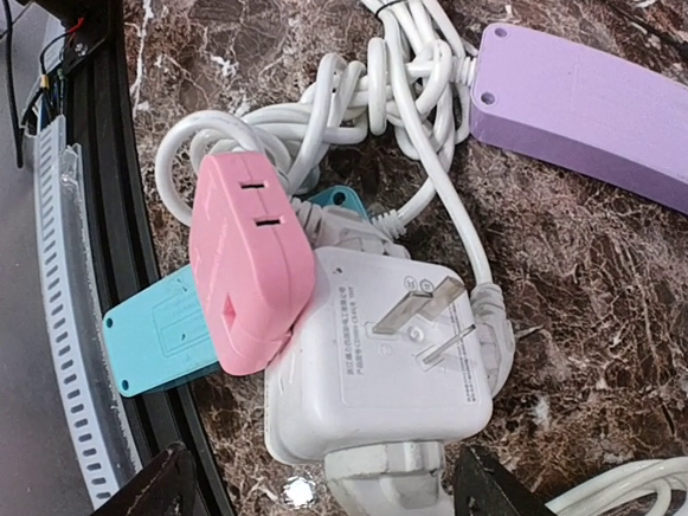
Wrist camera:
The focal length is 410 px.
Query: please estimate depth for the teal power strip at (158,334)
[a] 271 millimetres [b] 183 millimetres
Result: b
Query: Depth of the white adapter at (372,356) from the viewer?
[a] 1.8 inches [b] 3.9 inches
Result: b
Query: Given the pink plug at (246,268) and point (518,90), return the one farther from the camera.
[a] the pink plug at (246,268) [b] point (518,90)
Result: b
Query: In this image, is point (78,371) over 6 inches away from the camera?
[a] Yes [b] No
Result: a
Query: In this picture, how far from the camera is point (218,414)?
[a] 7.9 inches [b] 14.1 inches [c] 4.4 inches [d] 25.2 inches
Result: a
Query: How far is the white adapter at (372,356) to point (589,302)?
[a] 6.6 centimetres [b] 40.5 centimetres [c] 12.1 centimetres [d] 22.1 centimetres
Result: c
